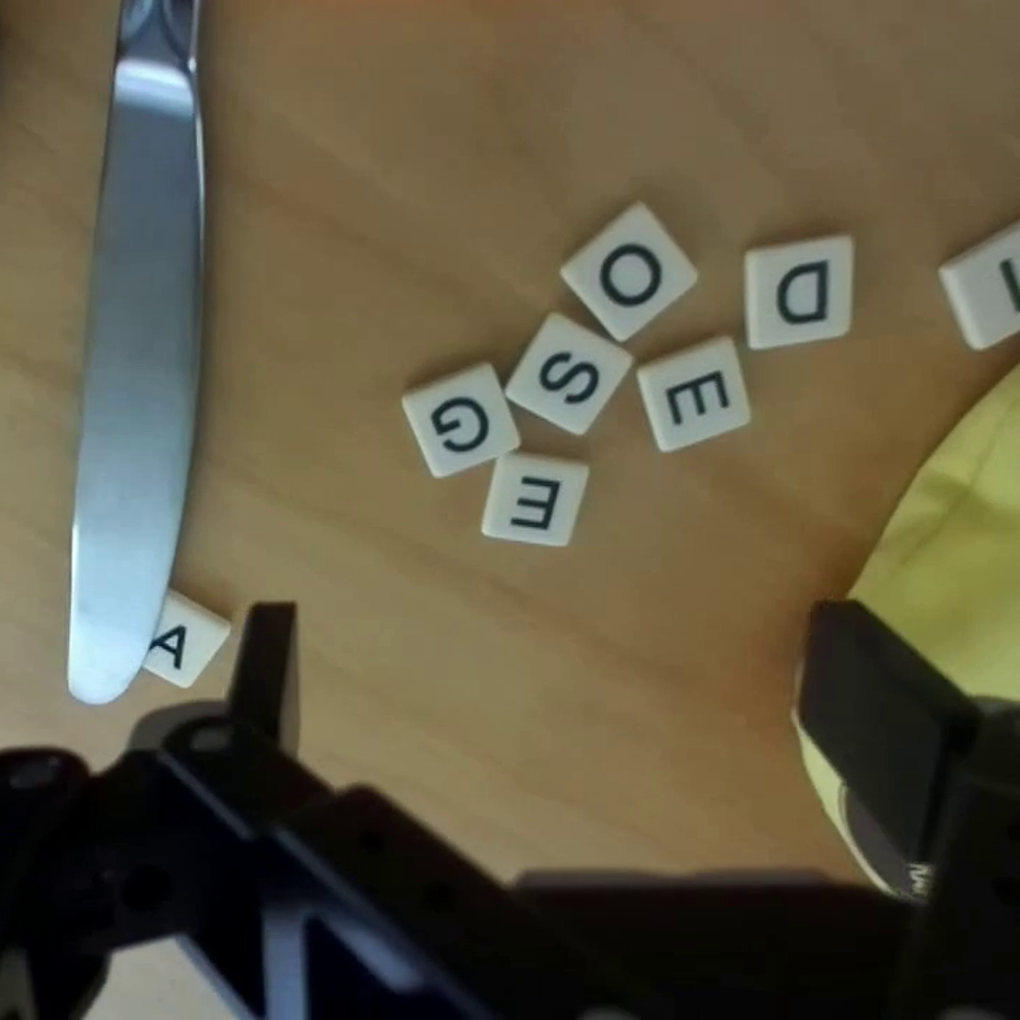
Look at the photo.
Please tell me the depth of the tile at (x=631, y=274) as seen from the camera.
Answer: 19.0 centimetres
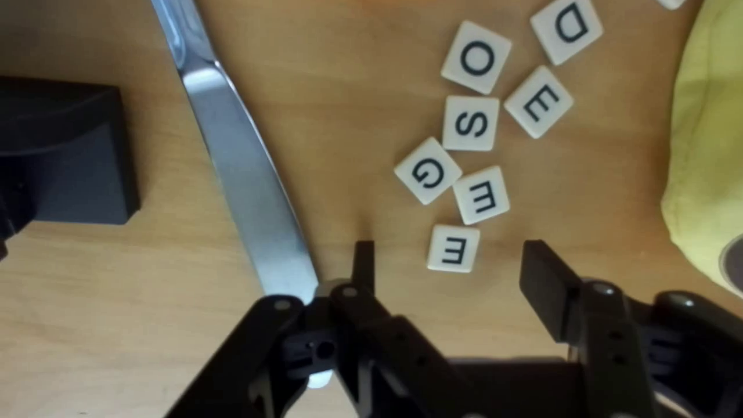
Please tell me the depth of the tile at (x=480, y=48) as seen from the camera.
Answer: 14.2 centimetres
